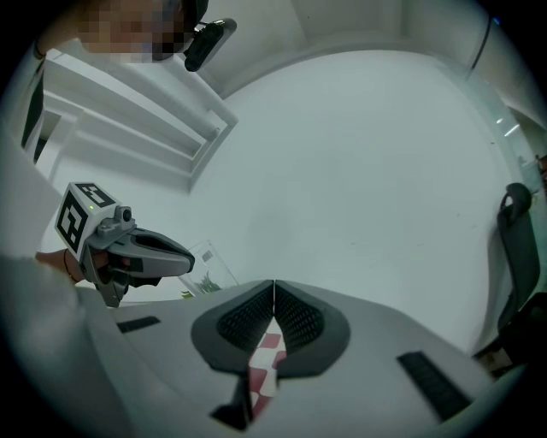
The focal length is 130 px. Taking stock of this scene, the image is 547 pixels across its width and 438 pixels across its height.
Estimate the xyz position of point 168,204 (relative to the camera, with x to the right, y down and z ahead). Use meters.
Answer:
(-0.714, -0.066, 0.741)

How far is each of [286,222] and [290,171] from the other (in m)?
0.24

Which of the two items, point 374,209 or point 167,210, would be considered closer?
point 374,209

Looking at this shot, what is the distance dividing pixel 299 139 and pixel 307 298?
67.8cm

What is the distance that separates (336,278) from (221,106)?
117.1 centimetres

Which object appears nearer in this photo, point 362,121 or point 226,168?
point 362,121

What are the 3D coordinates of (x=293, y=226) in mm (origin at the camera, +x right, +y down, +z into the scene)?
(82, 51, 525)

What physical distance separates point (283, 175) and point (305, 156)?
135 millimetres

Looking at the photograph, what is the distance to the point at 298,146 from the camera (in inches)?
23.04

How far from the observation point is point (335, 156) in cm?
50.1

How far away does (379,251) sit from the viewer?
0.38 metres

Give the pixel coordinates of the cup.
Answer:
[207,263]

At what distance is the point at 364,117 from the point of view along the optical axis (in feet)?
1.51

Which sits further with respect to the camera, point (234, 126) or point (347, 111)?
point (234, 126)

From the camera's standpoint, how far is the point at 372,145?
0.43m

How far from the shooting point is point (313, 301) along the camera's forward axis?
6.9cm

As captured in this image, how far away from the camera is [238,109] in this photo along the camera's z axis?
0.90m

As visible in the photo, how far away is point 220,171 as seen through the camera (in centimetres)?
78.9
